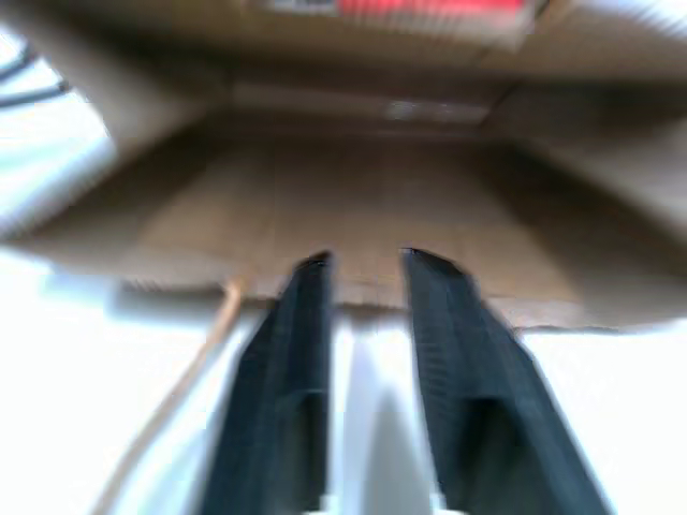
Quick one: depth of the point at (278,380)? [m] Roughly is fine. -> About 0.06m
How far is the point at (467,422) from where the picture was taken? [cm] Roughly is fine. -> About 6cm
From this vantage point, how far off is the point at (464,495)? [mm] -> About 64mm
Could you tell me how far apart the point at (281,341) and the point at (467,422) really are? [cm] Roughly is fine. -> About 3cm
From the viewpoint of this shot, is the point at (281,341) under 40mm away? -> Nope
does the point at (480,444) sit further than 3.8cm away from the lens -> Yep
